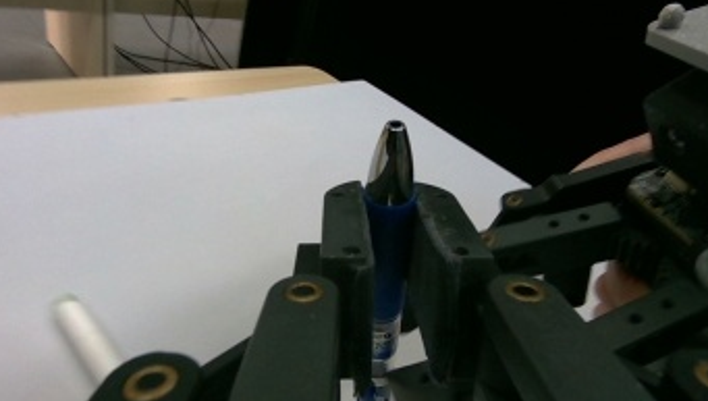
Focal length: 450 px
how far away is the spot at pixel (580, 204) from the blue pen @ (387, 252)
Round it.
Close to 11 cm.
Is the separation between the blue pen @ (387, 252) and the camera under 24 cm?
yes
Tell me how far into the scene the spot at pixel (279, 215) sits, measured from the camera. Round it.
Roughly 33 cm from the viewpoint.
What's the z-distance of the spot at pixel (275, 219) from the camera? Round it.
About 33 cm.
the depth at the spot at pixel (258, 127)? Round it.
I'd say 43 cm.
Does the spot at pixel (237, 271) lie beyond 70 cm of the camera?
no
